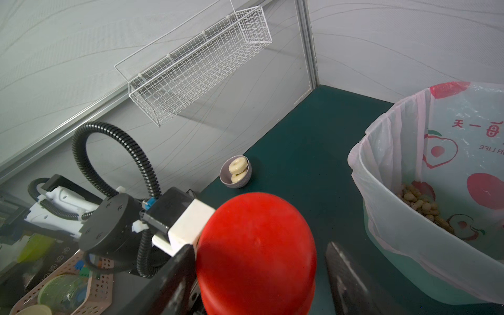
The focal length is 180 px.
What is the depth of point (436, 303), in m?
0.312
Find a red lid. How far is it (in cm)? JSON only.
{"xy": [256, 259], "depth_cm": 8.7}
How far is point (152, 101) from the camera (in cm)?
53.0
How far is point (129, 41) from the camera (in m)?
0.460
